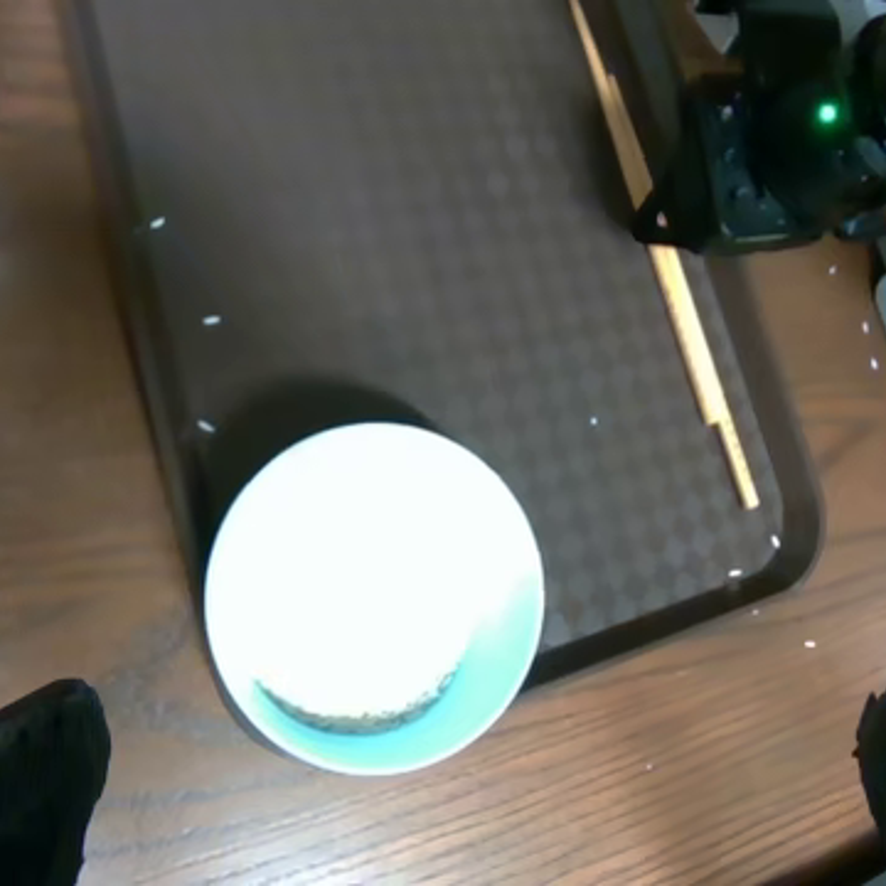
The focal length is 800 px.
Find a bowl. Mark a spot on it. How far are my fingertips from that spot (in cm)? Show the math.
Where the fingertips would meet: at (483, 727), depth ≈ 9.5 cm
Bowl: at (377, 520), depth ≈ 31.4 cm
Ahead = object depth − fingertip depth = 31.4 − 9.5 = 21.9 cm
Right of the fingertips ≈ -4.4 cm
Down from the fingertips ≈ -0.4 cm
Straight-line distance = √(ahead² + right² + down²) = √(21.9² + (-4.4)² + (-0.4)²) = 22.3 cm
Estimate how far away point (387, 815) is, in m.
0.309
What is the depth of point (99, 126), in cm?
31.8
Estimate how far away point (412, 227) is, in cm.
36.5
